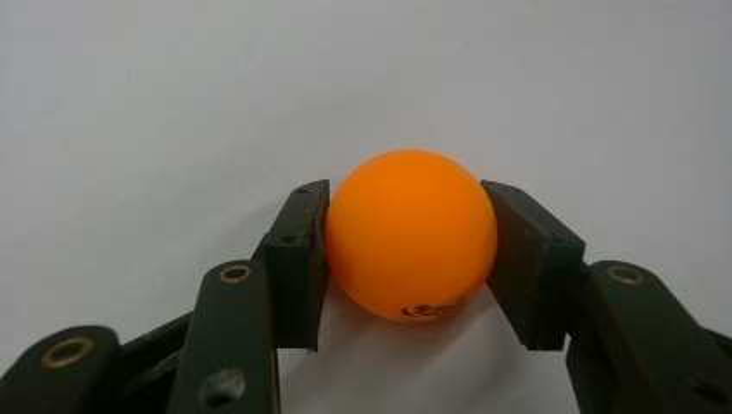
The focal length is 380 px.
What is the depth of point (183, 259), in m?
0.109
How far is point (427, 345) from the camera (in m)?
0.097
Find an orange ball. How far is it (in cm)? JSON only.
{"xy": [410, 221], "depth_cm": 6.5}
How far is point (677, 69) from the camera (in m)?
0.144
